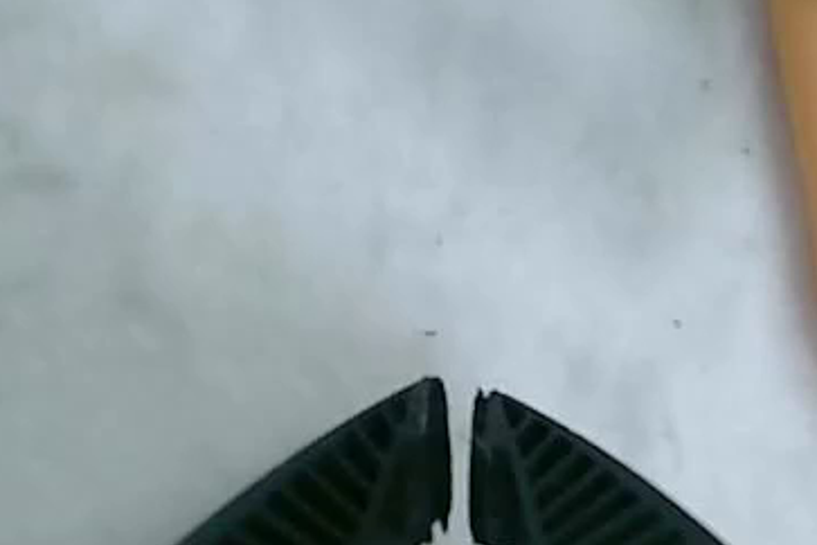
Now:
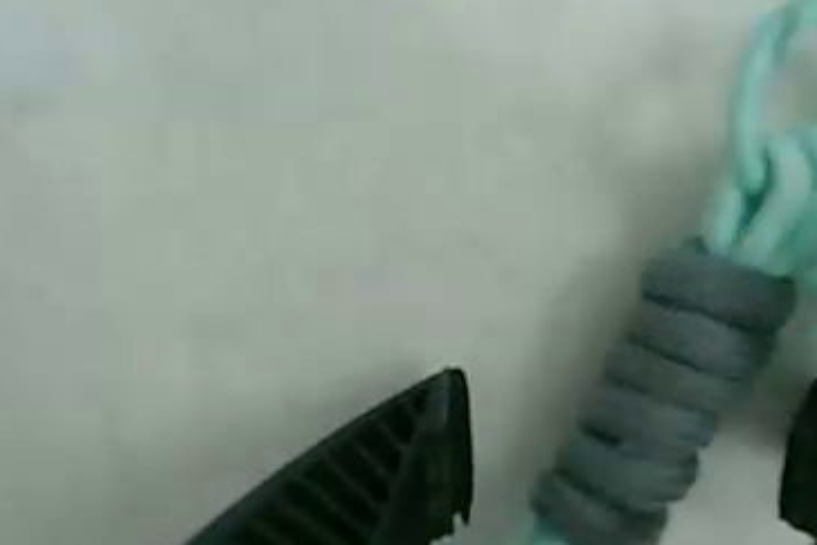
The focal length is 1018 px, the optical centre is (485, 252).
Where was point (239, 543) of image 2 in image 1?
on the gripper
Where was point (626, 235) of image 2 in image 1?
out of view
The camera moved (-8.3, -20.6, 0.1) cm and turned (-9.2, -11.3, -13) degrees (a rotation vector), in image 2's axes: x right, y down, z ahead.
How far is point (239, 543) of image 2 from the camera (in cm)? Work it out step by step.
Match in image 1: it moves with the camera, so can't triangulate
Depth ≈ 10.0 cm
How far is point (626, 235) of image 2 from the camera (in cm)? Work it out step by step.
Match in image 1: out of view, so can't triangulate
Depth ≈ 15.2 cm
